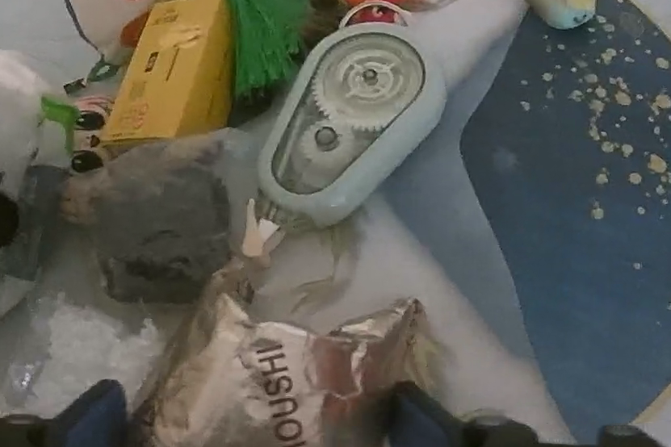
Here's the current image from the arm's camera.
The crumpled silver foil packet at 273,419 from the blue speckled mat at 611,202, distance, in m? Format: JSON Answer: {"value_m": 0.13}
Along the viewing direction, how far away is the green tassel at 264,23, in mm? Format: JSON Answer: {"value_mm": 220}
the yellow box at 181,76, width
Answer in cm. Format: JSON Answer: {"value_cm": 4}
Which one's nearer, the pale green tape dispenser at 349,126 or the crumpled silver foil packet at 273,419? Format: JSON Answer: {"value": "crumpled silver foil packet"}
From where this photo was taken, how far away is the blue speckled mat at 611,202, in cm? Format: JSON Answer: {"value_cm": 17}
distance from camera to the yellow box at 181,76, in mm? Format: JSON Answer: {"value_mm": 205}
